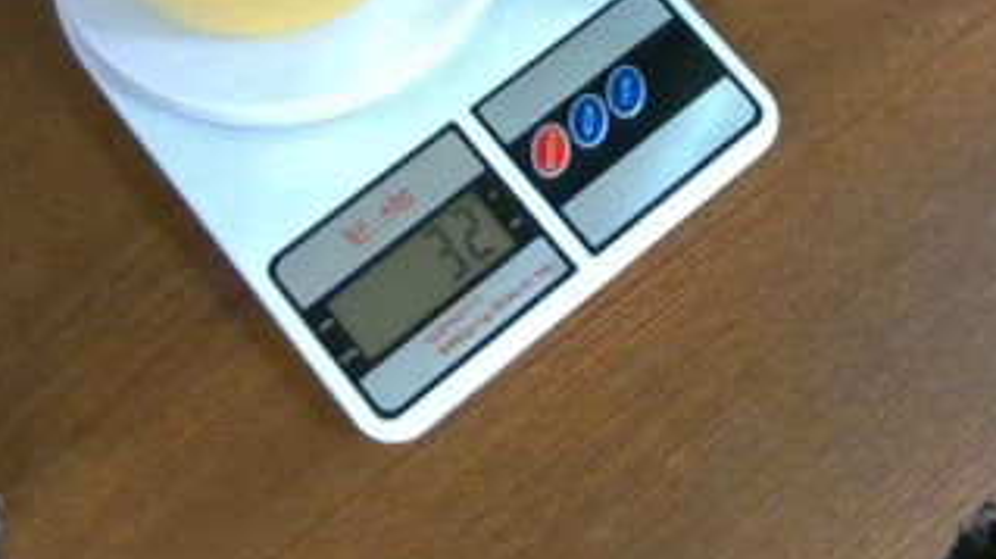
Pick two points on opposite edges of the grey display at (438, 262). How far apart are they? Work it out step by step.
Physical size ~ 5.2 cm
Edges: (347, 333), (495, 218)
Apparent size = sqrt((495 - 347)**2 + (333 - 218)**2) = 187 px
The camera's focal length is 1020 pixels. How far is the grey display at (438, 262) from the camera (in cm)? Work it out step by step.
Depth = focal length * physical size / apparent size = 1020 * 5.2 / 187 = 28.4 cm
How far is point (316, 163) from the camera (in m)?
0.290
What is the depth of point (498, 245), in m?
0.287
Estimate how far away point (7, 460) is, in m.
0.290
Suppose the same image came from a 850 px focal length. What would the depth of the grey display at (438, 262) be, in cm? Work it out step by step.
Depth = focal length * physical size / apparent size = 850 * 5.2 / 187 = 23.6 cm
